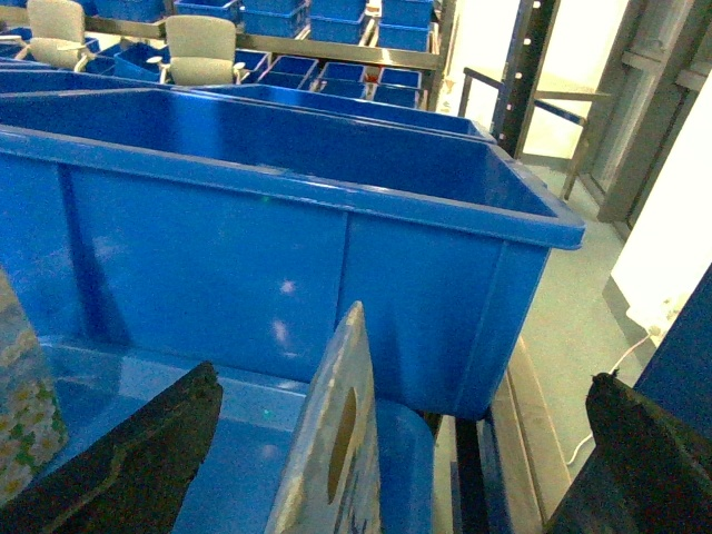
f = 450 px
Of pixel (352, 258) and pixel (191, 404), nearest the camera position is pixel (191, 404).
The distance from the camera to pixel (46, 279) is 31 centimeters.
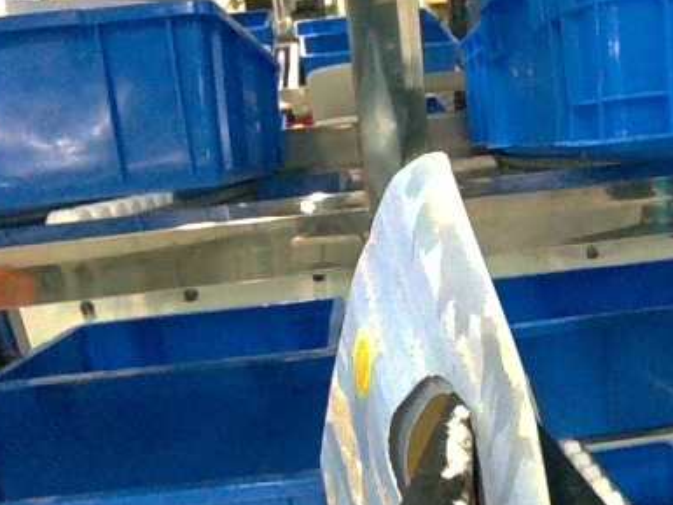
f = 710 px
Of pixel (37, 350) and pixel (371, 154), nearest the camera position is pixel (371, 154).
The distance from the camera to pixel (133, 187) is 71 centimeters.
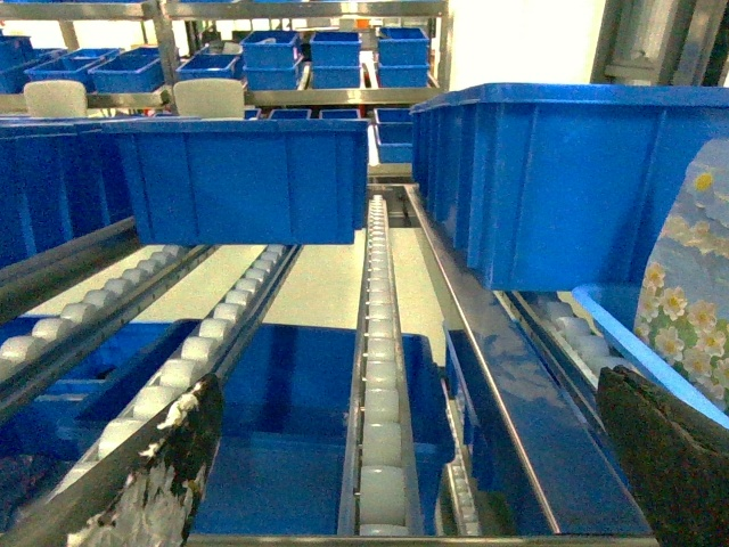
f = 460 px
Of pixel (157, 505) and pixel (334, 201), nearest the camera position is pixel (157, 505).
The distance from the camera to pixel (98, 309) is 45 centimeters.
